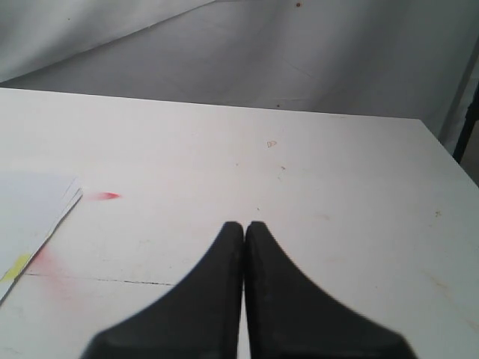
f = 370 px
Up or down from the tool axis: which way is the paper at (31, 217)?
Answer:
Move the gripper down.
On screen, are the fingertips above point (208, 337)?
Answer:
Yes.
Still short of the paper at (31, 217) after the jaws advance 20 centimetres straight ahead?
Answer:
yes
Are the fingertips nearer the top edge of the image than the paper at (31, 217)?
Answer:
No.
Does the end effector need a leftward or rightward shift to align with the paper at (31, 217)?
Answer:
Confirmed: left.
